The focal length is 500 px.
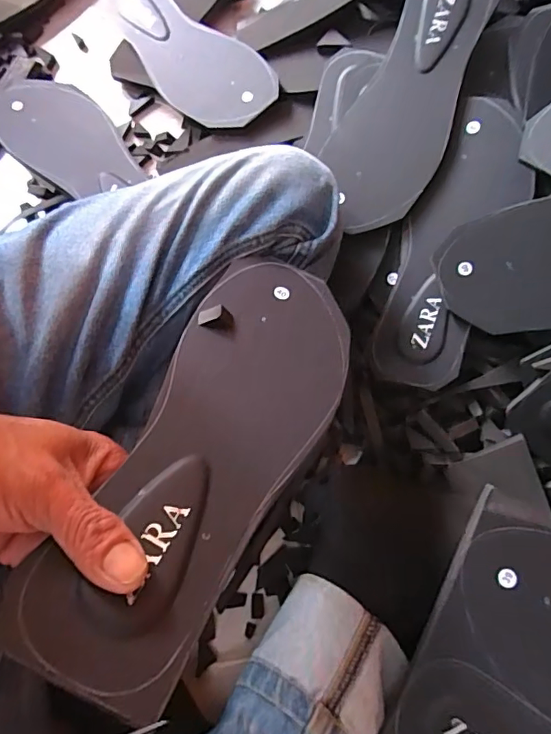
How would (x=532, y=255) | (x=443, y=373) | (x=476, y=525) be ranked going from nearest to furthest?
(x=476, y=525) < (x=532, y=255) < (x=443, y=373)

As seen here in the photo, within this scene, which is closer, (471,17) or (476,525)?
(476,525)

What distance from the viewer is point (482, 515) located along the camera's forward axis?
32.9 cm

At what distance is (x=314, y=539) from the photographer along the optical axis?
43.4cm

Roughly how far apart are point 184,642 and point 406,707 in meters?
0.199

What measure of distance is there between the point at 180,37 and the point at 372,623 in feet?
1.921

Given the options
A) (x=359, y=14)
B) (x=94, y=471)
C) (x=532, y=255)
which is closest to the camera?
(x=94, y=471)

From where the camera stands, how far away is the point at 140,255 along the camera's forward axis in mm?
347

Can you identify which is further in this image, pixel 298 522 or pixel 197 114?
pixel 197 114

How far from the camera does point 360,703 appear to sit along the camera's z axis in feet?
1.087

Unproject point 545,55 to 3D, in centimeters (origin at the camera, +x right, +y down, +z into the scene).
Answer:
(21.1, -24.4, 36.9)

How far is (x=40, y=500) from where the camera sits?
0.686 ft

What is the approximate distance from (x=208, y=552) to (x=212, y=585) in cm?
1.4

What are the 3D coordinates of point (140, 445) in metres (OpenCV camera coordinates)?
(-0.069, 0.039, 0.258)

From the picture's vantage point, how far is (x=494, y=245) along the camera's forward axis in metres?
0.388

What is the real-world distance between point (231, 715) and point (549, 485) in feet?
0.942

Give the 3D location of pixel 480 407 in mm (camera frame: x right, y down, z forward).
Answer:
(172, 32, 427)

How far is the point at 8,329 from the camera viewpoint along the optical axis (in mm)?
349

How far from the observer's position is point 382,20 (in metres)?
0.478

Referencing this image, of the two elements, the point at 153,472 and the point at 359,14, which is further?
the point at 359,14

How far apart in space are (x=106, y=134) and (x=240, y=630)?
496mm

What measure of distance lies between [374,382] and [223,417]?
0.203 m

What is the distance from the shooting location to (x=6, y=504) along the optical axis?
0.207 metres
